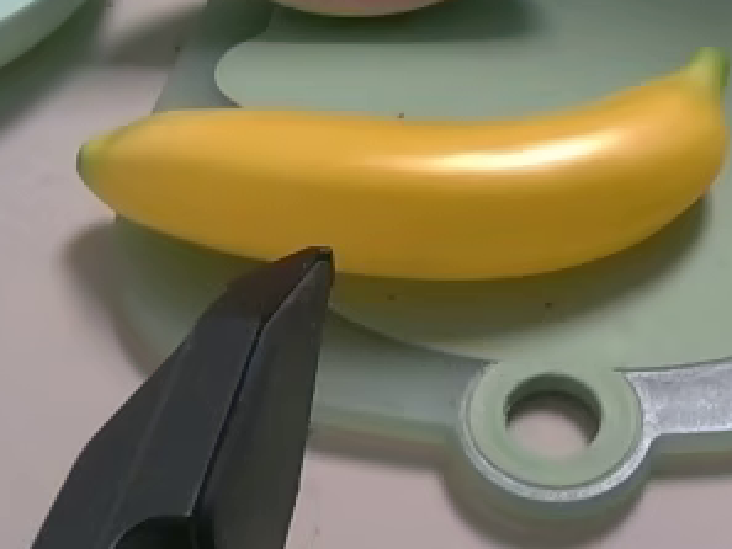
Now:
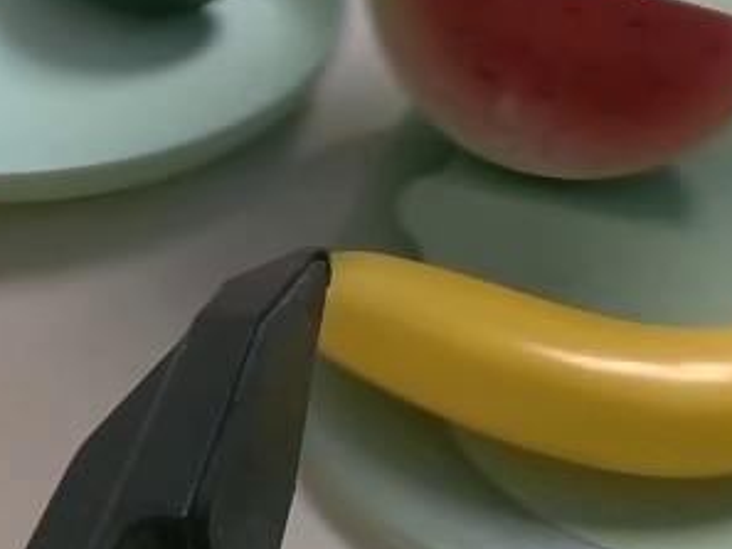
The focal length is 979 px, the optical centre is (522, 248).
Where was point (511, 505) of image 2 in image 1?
[370, 338]
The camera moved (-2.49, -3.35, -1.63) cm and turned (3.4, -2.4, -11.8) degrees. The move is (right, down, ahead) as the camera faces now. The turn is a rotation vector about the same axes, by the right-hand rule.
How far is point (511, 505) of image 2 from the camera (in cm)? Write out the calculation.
In image 1: (370, 338)
Lens distortion: small
Without the rotation = (370, 338) rotated by (-3.4, 2.4, 11.8) degrees = (390, 367)
Disparity in y = 367 - 505 = -138 px
Pixels from centre = 367 - 248 = 119 px
Depth = (focal length × move down - pixels from centre × move ahead) / disparity = (979 × (-3.35) - 119 × (-1.63)) / (-138) = (-3279.65 - (-193.97)) / (-138) = -3085.68 / (-138) = 22.4 cm
